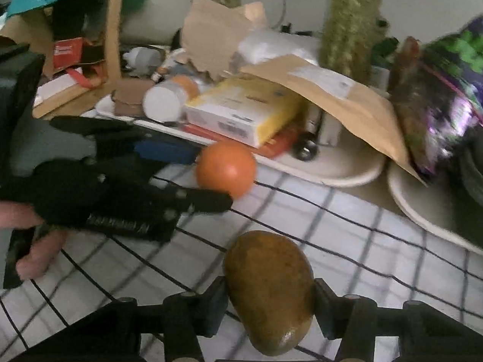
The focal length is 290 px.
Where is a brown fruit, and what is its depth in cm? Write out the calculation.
Pixel: (268, 272)
Endpoints: (235, 308), (311, 270)
Span in pixels = √((311 - 235)² + (308 - 270)²) = 85 px
Actual span ≈ 3.8 cm
Distance = focal length · actual span / span in pixels = 290 · 3.8 / 85 = 13.0 cm
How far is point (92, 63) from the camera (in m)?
0.620
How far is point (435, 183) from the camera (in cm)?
24.4
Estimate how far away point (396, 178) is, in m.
0.250
